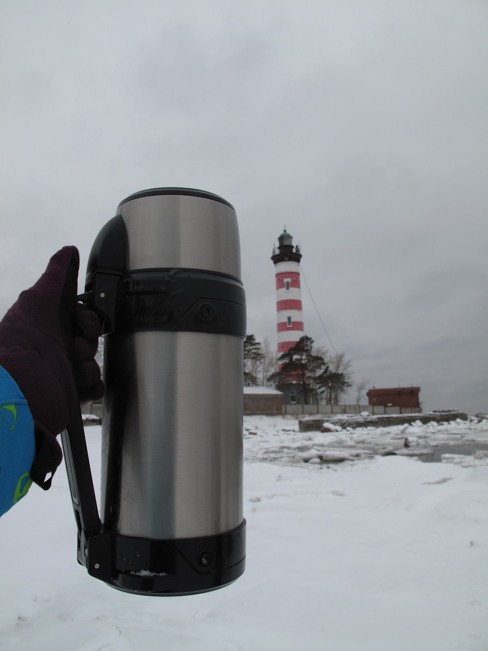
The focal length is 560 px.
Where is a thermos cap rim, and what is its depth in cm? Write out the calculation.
Position in the image: (177, 191)
Opposite edges: (123, 199), (233, 206)
Span in pixels = √((233 − 123)² + (206 − 199)²) = 110 px
Actual span ≈ 9.1 cm
Distance from the camera = focal length × actual span ÷ span in pixels = 560 × 9.1 ÷ 110 = 46.3 cm
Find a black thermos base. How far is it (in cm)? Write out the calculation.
Position in the image: (168, 562)
Opposite edges: (87, 564), (244, 560)
Span in pixels = √((244 − 87)² + (564 − 560)²) = 157 px
Actual span ≈ 11.6 cm
Distance from the camera = focal length × actual span ÷ span in pixels = 560 × 11.6 ÷ 157 = 41.4 cm
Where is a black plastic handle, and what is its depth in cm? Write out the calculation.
Position in the image: (81, 483)
Opposite edges: (77, 401), (86, 565)
Span in pixels = √((86 − 77)² + (565 − 401)²) = 164 px
Actual span ≈ 12.4 cm
Distance from the camera = focal length × actual span ÷ span in pixels = 560 × 12.4 ÷ 164 = 42.3 cm
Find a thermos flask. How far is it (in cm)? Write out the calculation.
Position in the image: (166, 399)
Opposite edges: (160, 594), (173, 187)
Span in pixels = √((173 − 160)² + (594 − 187)²) = 407 px
Actual span ≈ 31.6 cm
Distance from the camera = focal length × actual span ÷ span in pixels = 560 × 31.6 ÷ 407 = 43.5 cm
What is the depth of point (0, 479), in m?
0.353
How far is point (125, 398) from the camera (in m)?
0.435
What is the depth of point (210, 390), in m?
0.435
